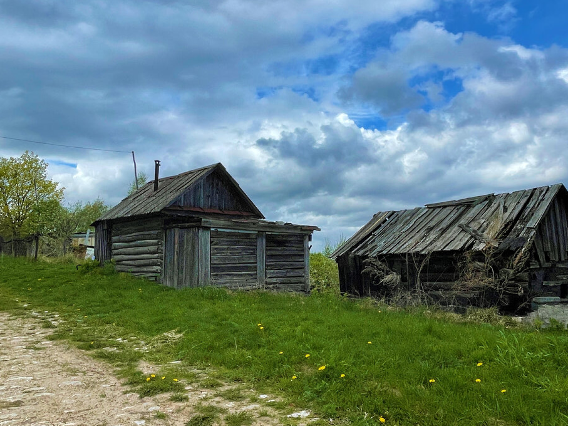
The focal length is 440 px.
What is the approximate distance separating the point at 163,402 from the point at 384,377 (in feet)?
9.57

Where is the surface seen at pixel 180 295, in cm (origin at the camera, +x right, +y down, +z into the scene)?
(-343, 275, 1481)

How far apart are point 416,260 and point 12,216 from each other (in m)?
38.2

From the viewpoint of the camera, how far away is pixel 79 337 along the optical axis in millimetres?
9692

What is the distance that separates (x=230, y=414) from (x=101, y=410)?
1.59 meters

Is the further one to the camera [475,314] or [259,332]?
[475,314]

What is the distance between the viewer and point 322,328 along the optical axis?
28.5 ft

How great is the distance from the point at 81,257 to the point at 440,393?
110ft

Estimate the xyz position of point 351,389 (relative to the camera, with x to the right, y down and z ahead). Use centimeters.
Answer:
(88, 229, 561)

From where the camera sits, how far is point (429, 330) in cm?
854

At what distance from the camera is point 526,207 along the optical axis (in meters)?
14.1

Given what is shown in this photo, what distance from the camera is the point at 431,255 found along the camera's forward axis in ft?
50.2

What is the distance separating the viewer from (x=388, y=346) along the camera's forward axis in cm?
731

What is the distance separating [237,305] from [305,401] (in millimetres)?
6720

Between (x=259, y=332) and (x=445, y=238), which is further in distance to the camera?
(x=445, y=238)

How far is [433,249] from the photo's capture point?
14.6 metres

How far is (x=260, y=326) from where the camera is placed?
9.01 m

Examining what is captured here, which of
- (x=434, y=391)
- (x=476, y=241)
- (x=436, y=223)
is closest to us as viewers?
(x=434, y=391)

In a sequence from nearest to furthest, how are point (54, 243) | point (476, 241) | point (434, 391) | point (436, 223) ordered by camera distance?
point (434, 391), point (476, 241), point (436, 223), point (54, 243)

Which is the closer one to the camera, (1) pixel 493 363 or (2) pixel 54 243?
(1) pixel 493 363

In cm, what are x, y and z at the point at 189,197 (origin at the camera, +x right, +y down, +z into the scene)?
(-435, -70, 2059)

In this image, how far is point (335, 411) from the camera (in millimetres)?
5119

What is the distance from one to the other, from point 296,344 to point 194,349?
192 centimetres
